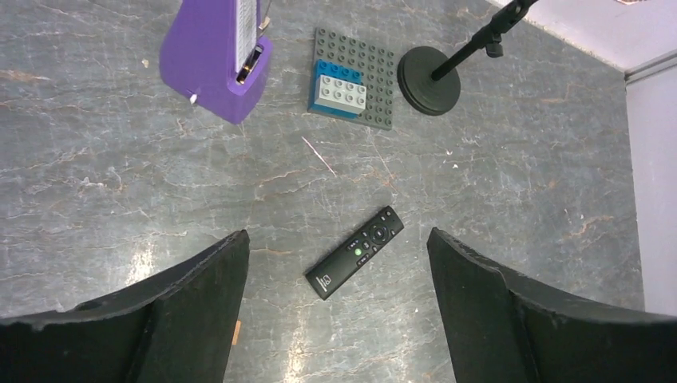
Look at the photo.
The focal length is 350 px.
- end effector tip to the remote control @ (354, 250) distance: 29.9 centimetres.
